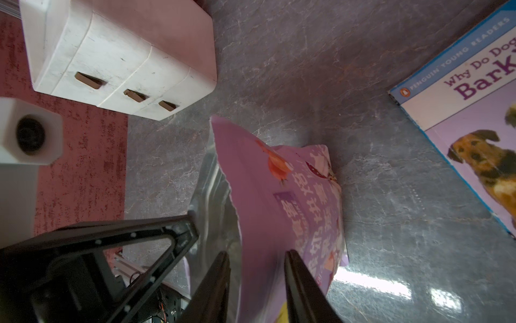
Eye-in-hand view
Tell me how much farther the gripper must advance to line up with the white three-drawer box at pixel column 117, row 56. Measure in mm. around 270 mm
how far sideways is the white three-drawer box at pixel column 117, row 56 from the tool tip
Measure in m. left: 0.229 m
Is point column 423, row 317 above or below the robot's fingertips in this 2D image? below
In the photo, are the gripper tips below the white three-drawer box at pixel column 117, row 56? yes
